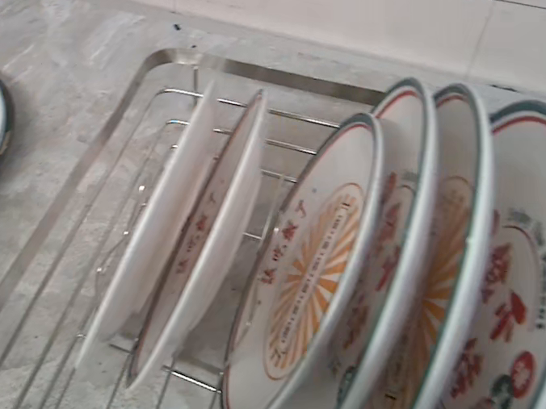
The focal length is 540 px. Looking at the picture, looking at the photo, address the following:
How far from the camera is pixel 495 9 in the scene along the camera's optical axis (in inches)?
21.25

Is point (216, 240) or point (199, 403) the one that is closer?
point (216, 240)

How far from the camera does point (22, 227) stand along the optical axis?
1.434ft

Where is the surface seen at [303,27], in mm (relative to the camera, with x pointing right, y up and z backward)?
(30, 188, -612)

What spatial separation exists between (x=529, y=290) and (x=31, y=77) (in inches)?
19.08

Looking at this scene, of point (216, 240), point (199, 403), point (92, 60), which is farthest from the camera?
point (92, 60)

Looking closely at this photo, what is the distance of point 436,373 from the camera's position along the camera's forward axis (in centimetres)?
21.3

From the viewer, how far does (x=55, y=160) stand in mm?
479

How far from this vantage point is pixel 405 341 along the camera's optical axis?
0.786ft

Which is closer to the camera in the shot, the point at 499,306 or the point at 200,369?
the point at 499,306

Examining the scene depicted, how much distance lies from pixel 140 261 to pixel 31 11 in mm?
485

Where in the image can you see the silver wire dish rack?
[16,279]

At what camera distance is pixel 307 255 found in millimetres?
348

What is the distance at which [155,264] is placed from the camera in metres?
0.26

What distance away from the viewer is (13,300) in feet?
1.32

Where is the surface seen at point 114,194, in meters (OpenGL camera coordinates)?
(-0.143, 0.008, -0.465)

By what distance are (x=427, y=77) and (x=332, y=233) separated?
0.32m

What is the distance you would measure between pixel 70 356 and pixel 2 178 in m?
0.18
